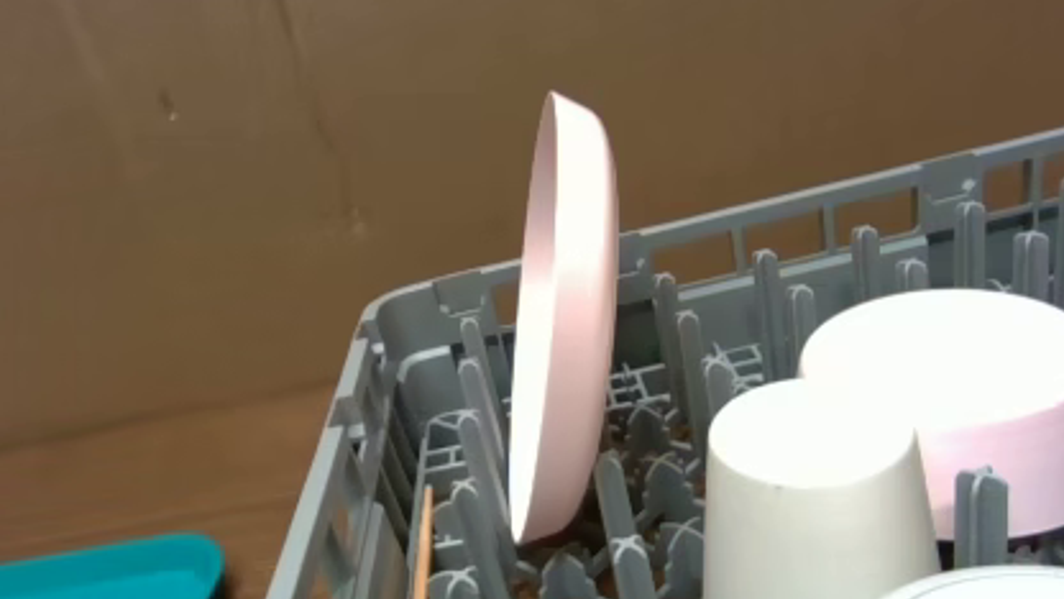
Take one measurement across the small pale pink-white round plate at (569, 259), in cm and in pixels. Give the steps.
Actual span ~ 14.9 cm
Edge pixels: (549, 533), (581, 107)
Apparent span = sqrt((581 - 549)**2 + (533 - 107)**2) = 427 px
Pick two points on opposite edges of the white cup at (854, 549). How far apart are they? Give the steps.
Actual span ~ 6.2 cm
Edge pixels: (707, 549), (934, 549)
Apparent span = 934 - 707 = 227 px
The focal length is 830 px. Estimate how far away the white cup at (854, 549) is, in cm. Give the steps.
Distance from the camera = focal length * actual span / apparent span = 830 * 6.2 / 227 = 22.7 cm
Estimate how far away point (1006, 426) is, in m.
0.27
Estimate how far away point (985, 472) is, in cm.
25.6
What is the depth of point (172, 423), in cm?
67.3
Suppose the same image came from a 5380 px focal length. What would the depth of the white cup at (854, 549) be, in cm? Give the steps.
Distance from the camera = focal length * actual span / apparent span = 5380 * 6.2 / 227 = 146.9 cm
